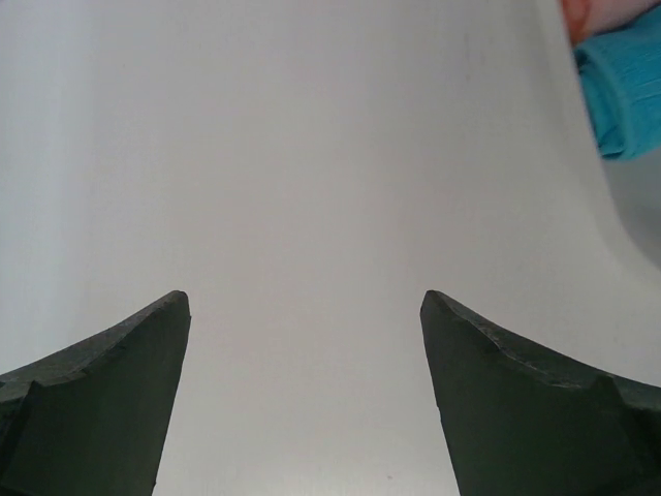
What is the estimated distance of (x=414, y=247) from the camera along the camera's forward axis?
1.022ft

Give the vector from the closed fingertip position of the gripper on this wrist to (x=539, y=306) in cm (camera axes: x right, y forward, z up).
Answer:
(13.5, 12.5, -1.8)

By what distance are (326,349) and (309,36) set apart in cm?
25.6

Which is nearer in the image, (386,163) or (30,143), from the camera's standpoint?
(386,163)

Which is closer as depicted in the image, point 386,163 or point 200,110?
point 386,163

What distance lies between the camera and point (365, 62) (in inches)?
13.63

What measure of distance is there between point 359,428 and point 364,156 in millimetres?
196

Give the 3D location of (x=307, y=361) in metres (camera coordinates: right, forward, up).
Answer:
(-0.018, 0.336, -0.085)

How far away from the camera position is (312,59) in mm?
367

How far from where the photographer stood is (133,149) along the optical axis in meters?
0.446

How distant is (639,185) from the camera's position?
26.0 centimetres

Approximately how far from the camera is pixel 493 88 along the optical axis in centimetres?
30.2

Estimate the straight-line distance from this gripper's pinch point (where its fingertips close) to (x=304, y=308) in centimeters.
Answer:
19.6

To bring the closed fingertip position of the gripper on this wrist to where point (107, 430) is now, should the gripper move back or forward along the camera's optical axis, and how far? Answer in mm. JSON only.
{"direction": "back", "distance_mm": 63}

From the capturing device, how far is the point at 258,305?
0.360 meters

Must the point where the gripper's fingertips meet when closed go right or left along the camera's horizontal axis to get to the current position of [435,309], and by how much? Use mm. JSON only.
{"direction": "right", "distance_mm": 40}

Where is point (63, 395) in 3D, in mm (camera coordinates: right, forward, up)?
(-44, 71, -24)

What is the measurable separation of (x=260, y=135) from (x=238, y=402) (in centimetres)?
22.3

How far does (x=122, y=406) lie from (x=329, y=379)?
244 millimetres

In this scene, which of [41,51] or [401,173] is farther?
[41,51]

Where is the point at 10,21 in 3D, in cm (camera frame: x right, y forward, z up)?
(-44.1, 58.9, 31.3)

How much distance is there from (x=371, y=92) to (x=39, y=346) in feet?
1.433

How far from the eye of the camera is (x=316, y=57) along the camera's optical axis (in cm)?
36.6

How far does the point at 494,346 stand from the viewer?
97 millimetres

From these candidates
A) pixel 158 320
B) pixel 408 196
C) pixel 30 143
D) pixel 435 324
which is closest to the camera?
pixel 158 320

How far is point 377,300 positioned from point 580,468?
0.829 feet

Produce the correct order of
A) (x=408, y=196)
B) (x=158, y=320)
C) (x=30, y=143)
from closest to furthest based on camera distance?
(x=158, y=320)
(x=408, y=196)
(x=30, y=143)
